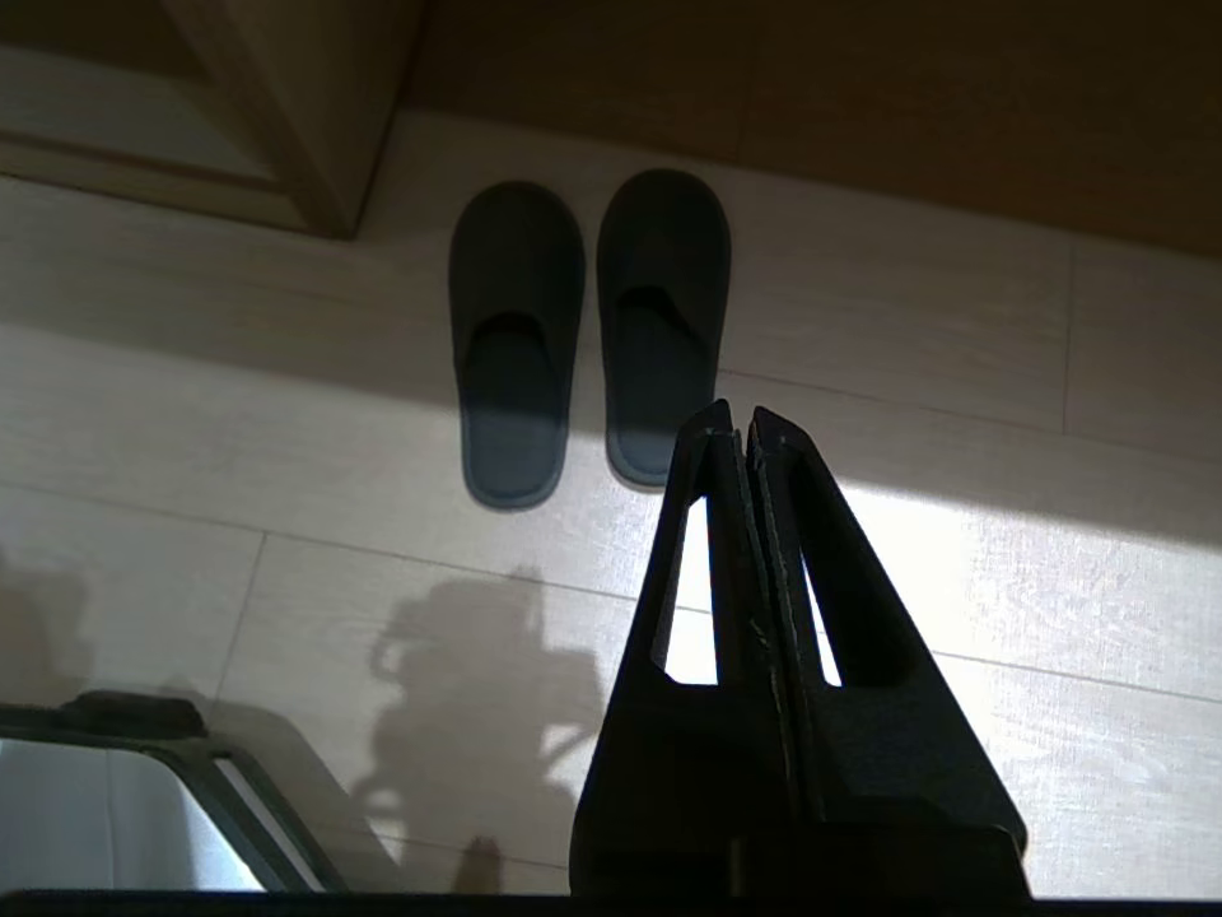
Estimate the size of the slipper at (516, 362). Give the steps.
Physical size: about 26.9 cm
Endpoints: (516, 182), (516, 507)
Size in the image = 507 - 182 = 325 px
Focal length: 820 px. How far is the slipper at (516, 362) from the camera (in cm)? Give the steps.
Distance from the camera = focal length * physical size / size in the image = 820 * 26.9 / 325 = 67.9 cm
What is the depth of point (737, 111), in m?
0.734
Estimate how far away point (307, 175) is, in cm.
59.4
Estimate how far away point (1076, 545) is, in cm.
65.7
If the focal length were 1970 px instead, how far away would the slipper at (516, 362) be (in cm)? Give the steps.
Distance from the camera = focal length * physical size / size in the image = 1970 * 26.9 / 325 = 163.1 cm
